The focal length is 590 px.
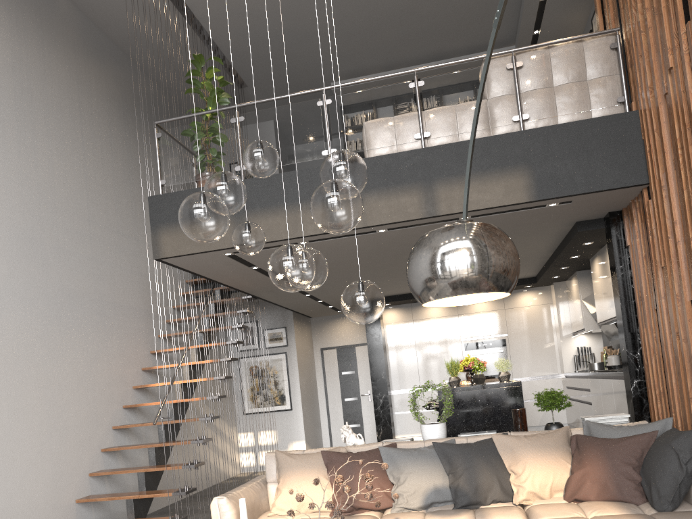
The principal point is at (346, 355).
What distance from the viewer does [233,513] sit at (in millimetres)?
4038

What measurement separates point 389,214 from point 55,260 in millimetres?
3424

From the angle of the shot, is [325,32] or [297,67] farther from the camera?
[297,67]

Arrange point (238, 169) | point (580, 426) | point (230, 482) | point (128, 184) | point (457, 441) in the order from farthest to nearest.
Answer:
point (230, 482) → point (580, 426) → point (128, 184) → point (238, 169) → point (457, 441)

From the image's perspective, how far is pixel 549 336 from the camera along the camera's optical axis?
9343 mm

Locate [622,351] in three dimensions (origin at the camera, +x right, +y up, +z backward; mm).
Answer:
(2602, 45, -5575)

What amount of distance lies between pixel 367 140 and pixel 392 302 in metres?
4.39

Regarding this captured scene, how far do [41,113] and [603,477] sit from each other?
615 cm

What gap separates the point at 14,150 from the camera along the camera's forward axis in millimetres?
5564

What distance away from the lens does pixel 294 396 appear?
32.8 feet

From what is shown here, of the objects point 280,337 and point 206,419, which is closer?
point 206,419

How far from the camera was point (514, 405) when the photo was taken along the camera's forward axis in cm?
637

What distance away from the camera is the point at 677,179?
4.14 meters

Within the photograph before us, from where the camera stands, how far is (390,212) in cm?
510

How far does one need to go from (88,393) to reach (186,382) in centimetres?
110

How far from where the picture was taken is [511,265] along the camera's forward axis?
1.58 metres

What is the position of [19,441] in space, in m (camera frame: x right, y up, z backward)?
(-2.88, -0.76, -5.21)

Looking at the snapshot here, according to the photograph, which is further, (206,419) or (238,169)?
(206,419)

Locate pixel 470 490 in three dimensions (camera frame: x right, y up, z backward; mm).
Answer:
(844, -915, -4027)

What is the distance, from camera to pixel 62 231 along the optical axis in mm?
6126

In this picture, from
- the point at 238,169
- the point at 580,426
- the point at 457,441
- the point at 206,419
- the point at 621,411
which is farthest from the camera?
the point at 580,426

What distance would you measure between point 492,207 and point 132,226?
15.5ft

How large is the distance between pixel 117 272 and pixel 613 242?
214 inches
